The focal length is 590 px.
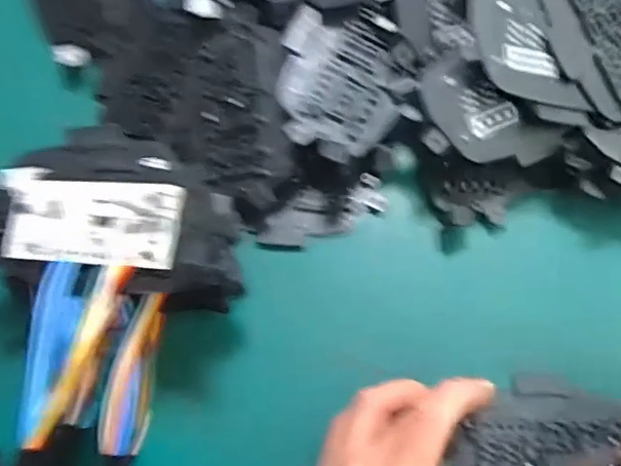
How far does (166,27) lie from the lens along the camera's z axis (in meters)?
0.379

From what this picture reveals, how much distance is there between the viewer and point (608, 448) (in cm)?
28.3

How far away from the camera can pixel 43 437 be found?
0.813 ft

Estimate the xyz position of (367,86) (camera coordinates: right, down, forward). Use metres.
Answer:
(0.033, -0.078, 0.335)

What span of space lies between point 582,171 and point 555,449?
0.489 feet

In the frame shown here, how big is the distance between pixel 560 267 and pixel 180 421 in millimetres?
219

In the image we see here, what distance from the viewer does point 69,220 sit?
28.9 centimetres

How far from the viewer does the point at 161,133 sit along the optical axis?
0.353 metres

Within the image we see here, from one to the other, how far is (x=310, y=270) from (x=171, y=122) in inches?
4.54

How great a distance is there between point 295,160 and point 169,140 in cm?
7.2

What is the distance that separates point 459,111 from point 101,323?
20.4cm

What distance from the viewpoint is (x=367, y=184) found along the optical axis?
0.346 metres

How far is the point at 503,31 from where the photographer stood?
30.5cm

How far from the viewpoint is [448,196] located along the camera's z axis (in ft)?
1.104

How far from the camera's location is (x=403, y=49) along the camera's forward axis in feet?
1.095

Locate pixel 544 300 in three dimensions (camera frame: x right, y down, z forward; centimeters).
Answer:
(12.7, 3.7, 30.6)

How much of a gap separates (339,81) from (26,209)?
0.559ft

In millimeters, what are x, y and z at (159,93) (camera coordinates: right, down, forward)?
(-86, -78, 367)
